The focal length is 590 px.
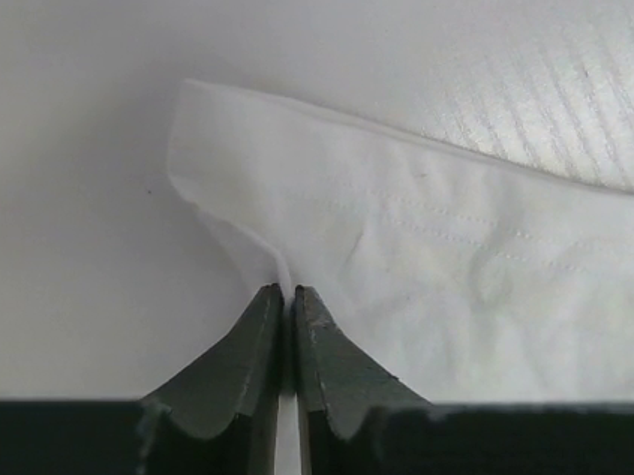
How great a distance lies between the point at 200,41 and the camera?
142mm

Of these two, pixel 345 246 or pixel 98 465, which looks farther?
pixel 345 246

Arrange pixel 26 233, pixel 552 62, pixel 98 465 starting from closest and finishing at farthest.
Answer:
pixel 98 465 → pixel 552 62 → pixel 26 233

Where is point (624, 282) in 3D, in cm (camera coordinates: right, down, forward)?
(7.4, 1.1, 14.4)

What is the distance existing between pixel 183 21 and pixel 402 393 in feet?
0.344

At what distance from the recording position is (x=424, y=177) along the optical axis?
0.473 feet

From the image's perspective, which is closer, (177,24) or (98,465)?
(98,465)

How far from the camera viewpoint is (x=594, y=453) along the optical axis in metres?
0.033

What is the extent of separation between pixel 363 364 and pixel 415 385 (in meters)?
0.067

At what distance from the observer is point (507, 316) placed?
0.149 meters

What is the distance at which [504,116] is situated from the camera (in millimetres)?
141

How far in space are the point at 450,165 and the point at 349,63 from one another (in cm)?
3.4

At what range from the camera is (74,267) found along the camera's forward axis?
15.9 centimetres

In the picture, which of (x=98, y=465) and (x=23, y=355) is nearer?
(x=98, y=465)

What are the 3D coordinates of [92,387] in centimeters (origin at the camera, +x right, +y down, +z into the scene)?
(-6.5, 4.3, 16.6)

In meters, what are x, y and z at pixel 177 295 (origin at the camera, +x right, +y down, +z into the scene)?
(-0.038, 0.016, 0.157)

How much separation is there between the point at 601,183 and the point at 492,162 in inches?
1.05

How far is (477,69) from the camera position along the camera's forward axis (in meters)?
0.139

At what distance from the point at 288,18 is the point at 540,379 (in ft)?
0.360

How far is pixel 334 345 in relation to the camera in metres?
0.102

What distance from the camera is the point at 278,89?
0.144 meters

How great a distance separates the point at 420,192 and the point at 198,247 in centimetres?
5.9

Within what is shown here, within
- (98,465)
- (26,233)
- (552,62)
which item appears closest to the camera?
(98,465)
